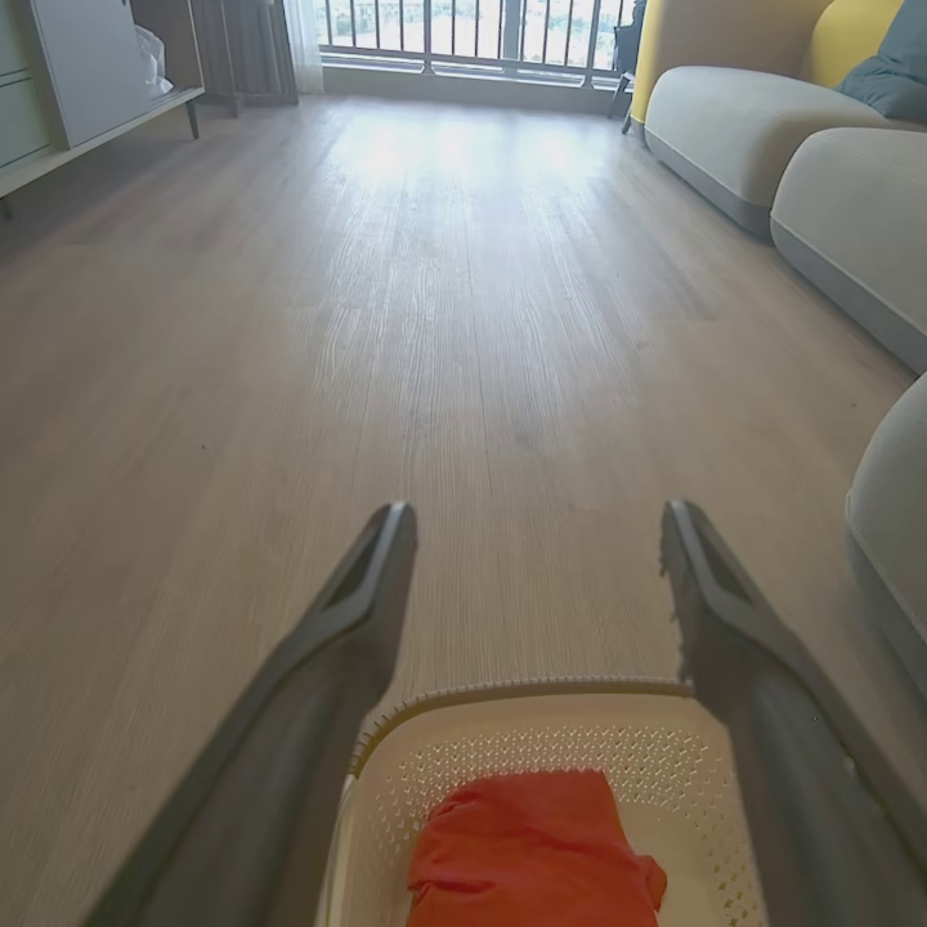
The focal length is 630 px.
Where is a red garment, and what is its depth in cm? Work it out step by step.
Pixel: (534, 854)
Edges: (413, 847), (632, 847)
Apparent size = 632 - 413 = 219 px
Real size ≈ 16.0 cm
Distance = focal length · real size / apparent size = 630 · 16.0 / 219 = 46.0 cm
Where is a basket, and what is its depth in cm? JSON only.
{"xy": [523, 701], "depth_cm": 44.4}
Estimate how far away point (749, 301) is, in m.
1.416
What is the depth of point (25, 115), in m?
1.143
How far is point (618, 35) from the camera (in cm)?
283.2
